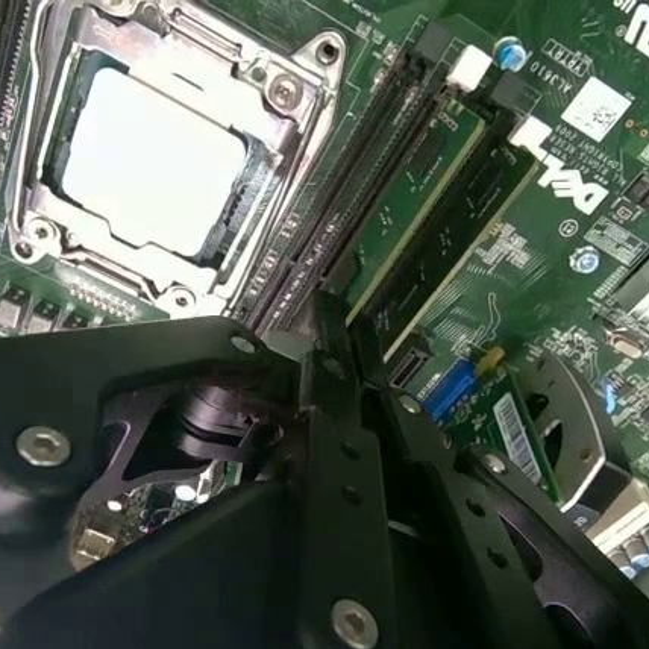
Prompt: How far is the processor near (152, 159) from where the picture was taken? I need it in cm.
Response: 16.2 cm

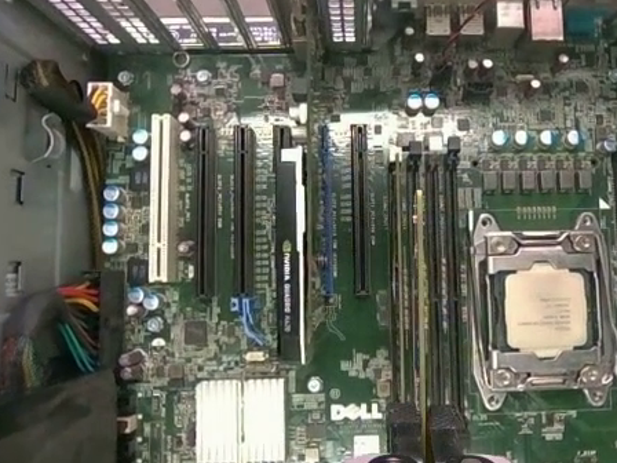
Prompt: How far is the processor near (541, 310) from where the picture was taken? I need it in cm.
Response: 28.5 cm

